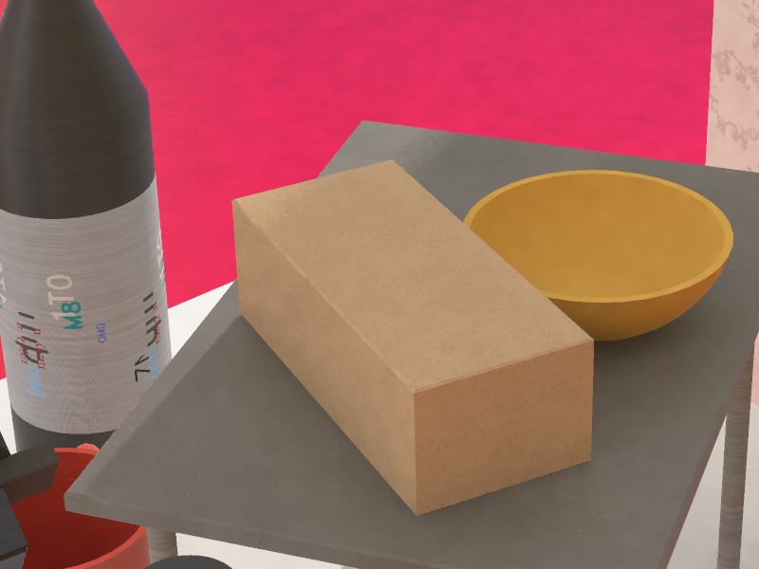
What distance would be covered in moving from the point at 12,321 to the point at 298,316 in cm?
26.3

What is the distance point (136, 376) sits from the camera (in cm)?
99.0

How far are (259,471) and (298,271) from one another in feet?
0.225

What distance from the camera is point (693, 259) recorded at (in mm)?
803

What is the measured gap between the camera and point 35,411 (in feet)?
3.266

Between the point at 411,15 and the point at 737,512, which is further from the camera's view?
the point at 411,15

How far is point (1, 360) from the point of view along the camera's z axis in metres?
2.885

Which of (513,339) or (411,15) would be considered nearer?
(513,339)

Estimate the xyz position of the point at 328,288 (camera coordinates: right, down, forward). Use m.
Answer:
(-0.017, 0.001, 0.728)

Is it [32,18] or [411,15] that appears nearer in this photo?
[32,18]

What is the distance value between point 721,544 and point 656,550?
0.278 metres

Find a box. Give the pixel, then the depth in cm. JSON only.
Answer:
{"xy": [414, 335], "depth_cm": 70.1}

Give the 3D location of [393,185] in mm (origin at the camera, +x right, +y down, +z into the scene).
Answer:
(5, -35, 789)

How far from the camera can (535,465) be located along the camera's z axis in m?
0.711

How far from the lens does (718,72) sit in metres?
1.396

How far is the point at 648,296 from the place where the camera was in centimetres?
74.9

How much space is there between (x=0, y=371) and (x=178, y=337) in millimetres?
1769

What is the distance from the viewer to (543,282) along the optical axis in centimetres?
81.3
